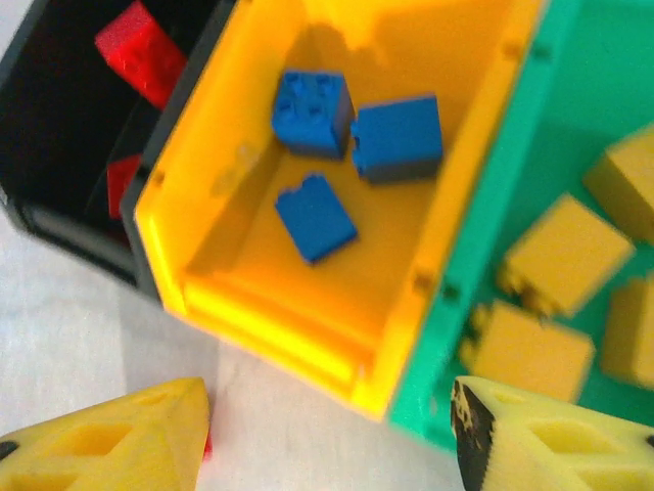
**gripper aperture needed for the studded blue lego at [399, 138]?**
around 41mm

**Depth estimate for the studs-up blue brick at [312, 112], please.**
around 196mm

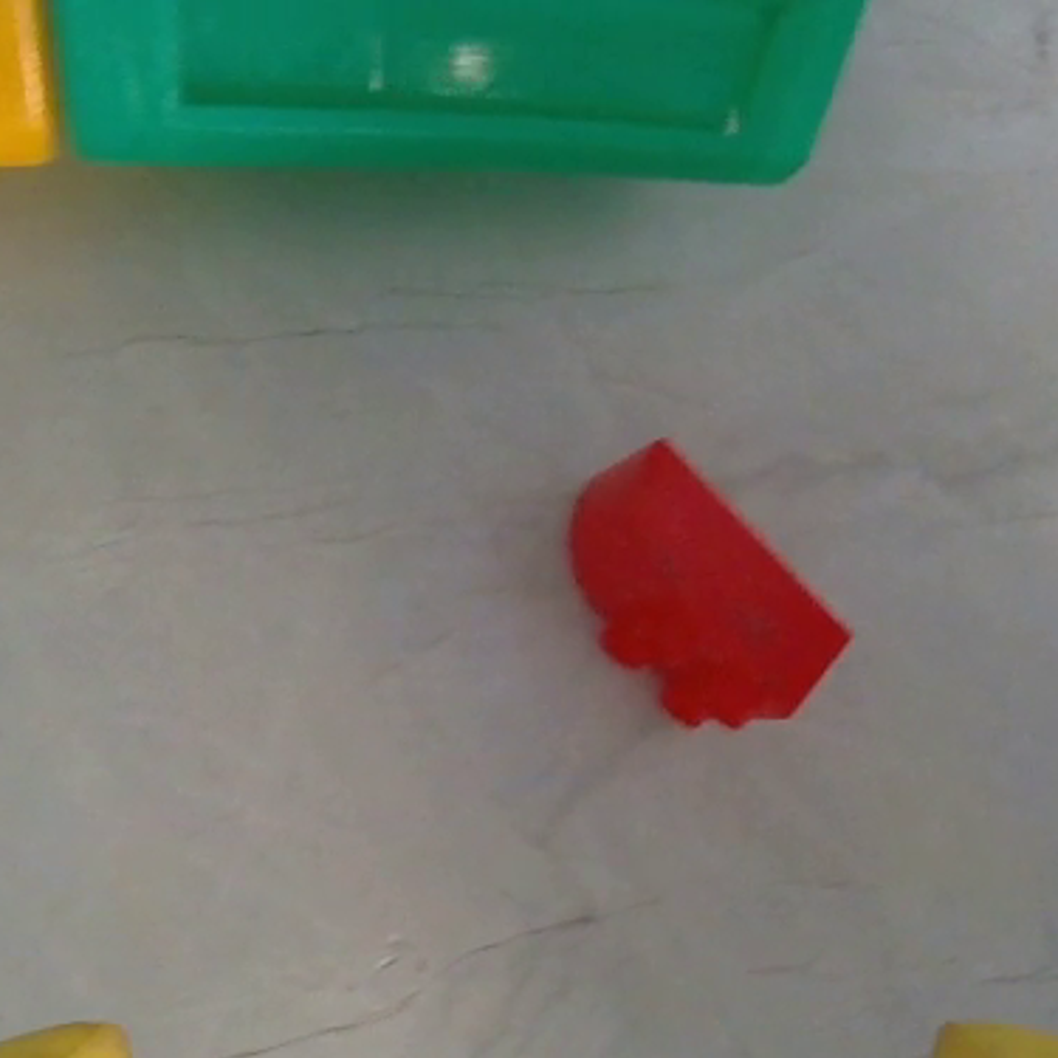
**Depth estimate for the red lego, please.**
around 178mm

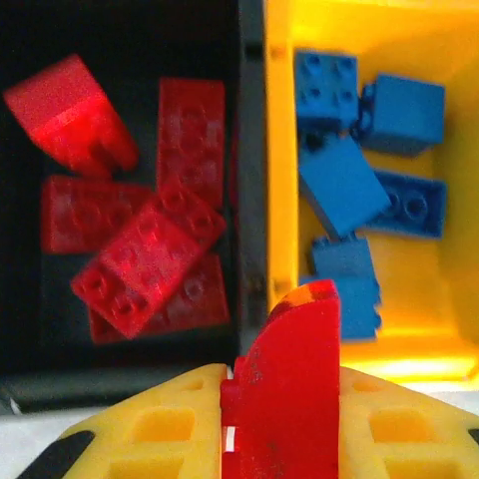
**Depth estimate for the red lego at [59, 105], please.**
around 147mm

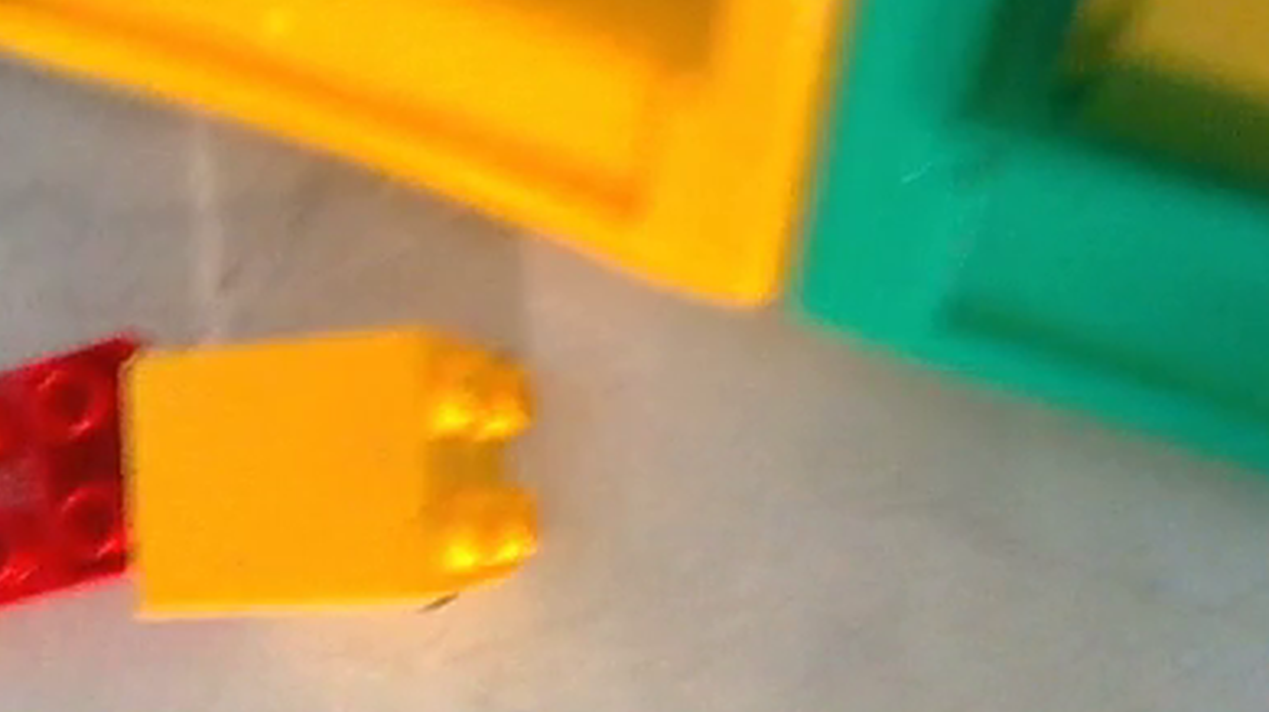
**Depth estimate for the yellow lego at [307, 469], please.**
around 149mm

